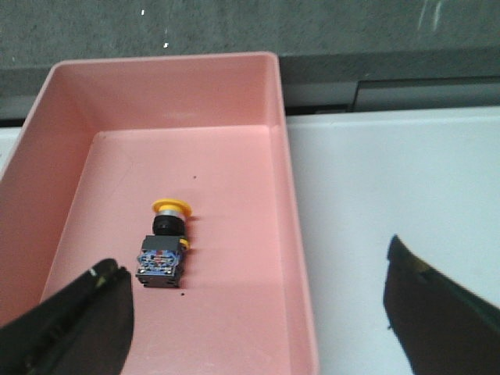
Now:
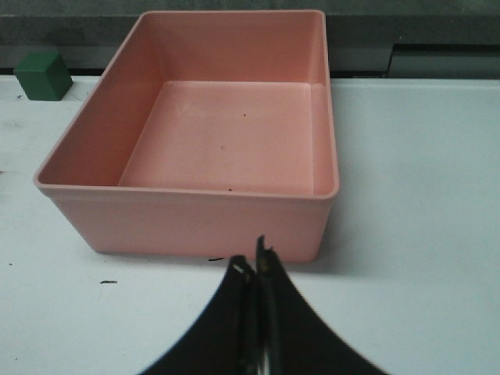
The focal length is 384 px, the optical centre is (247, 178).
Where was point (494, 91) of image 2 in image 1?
[470, 126]
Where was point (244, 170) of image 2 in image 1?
[195, 261]
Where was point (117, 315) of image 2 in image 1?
out of view
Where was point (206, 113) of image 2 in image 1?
[147, 177]
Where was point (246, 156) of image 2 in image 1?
[197, 239]
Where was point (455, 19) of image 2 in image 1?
[427, 54]
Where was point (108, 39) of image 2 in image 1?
[16, 89]
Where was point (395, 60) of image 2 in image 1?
[362, 94]
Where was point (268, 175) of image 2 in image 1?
[224, 265]
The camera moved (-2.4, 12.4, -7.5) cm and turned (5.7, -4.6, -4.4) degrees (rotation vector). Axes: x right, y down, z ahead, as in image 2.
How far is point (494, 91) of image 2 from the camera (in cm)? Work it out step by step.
In image 1: (470, 126)
Lens distortion: small
Without the rotation = (470, 126) rotated by (-5.7, 4.6, 4.4) degrees = (514, 182)
Shift in y = 182 - 91 = 91 px
Pixels from centre = 182 - 178 = 4 px
Depth = (focal length * move down - pixels from centre * move ahead) / shift = (384 * 12.4 - 4 * (-7.5)) / 91 = (4761.6 - (-30)) / 91 = 4791.6 / 91 = 52.7 cm
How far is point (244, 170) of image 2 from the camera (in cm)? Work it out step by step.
In image 1: (195, 261)
Lens distortion: small
Without the rotation = (195, 261) rotated by (-5.7, 4.6, 4.4) degrees = (217, 298)
Shift in y = 298 - 170 = 128 px
Pixels from centre = 298 - 178 = 120 px
Depth = (focal length * move down - pixels from centre * move ahead) / shift = (384 * 12.4 - 120 * (-7.5)) / 128 = (4761.6 - (-900)) / 128 = 5661.6 / 128 = 44.2 cm
